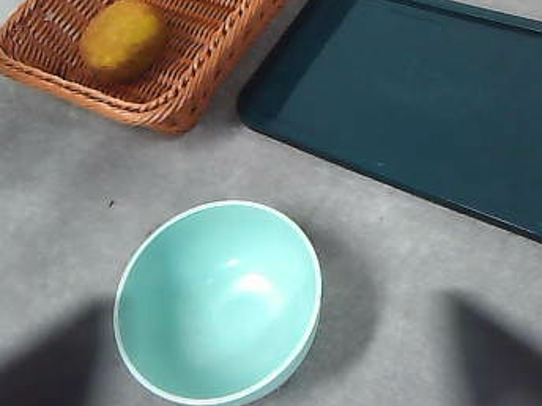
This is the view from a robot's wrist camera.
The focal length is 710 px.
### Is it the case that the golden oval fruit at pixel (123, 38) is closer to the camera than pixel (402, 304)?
Nope

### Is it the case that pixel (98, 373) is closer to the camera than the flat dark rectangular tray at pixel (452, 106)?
Yep

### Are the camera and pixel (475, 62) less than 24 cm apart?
Nope

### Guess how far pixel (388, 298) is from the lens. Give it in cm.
43.4 cm

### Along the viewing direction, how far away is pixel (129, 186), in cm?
52.8 cm

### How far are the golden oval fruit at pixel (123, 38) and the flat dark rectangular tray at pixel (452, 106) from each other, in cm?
24.7 cm

